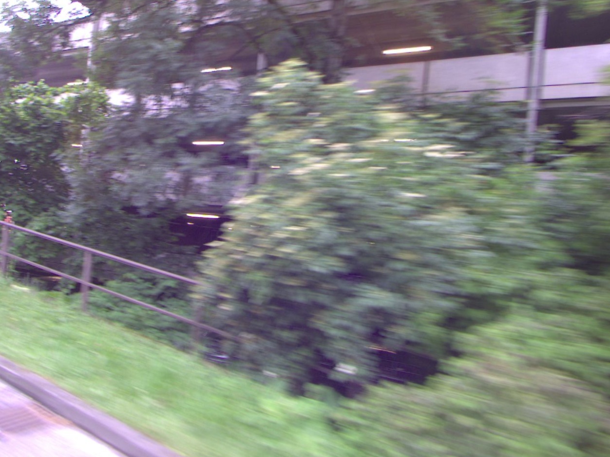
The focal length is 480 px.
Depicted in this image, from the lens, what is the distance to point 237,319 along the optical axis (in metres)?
5.67

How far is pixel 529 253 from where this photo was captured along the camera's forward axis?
5778mm

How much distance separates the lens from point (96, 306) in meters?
8.35

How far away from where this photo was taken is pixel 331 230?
4.68 metres

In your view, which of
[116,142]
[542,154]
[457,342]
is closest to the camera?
[457,342]

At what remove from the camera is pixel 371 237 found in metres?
5.02

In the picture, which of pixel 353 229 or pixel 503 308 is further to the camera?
pixel 353 229

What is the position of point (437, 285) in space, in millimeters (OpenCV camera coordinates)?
(1180, 504, 4484)

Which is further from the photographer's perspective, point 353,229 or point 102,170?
point 102,170

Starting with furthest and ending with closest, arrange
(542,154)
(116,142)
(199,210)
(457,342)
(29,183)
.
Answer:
(29,183), (116,142), (199,210), (542,154), (457,342)

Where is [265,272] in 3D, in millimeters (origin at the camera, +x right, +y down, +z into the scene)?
(-425, 456, 5161)

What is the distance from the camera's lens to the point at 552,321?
4.24m

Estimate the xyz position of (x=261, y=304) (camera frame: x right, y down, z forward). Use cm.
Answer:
(-50, 84, 548)

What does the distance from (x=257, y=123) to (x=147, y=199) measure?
10.2 feet

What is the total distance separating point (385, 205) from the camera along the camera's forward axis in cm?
448

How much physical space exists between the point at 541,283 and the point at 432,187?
1296mm

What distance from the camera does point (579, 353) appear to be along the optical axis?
4.05 m

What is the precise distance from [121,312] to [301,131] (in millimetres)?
5043

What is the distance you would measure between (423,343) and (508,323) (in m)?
0.74

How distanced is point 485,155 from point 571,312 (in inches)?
120

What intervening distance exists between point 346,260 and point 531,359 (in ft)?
6.05

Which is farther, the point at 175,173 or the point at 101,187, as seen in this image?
the point at 101,187

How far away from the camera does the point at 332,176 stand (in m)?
5.07
